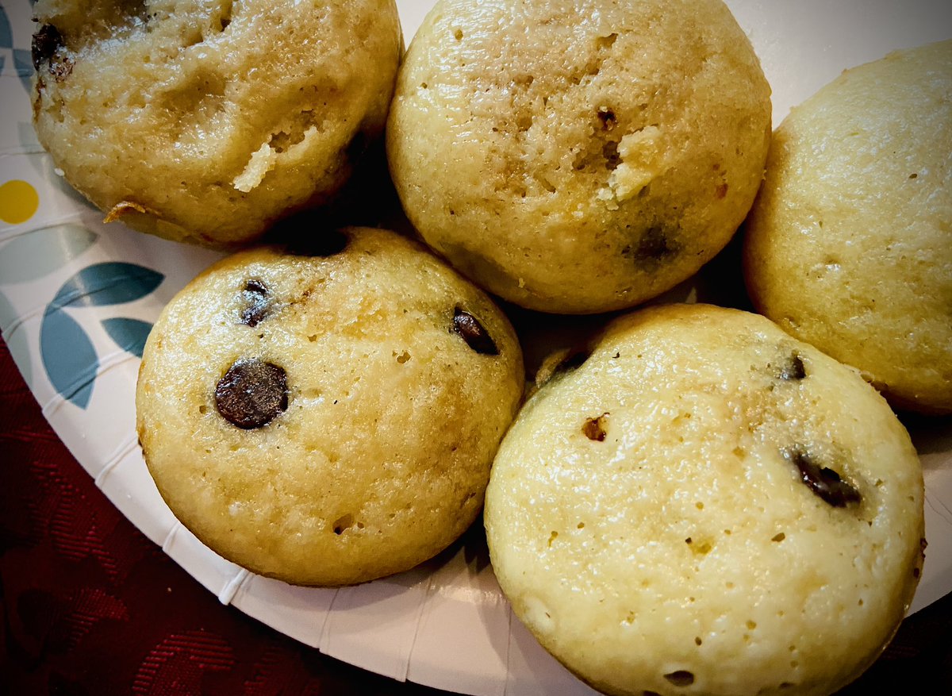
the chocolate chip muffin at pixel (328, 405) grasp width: 5.0 centimeters
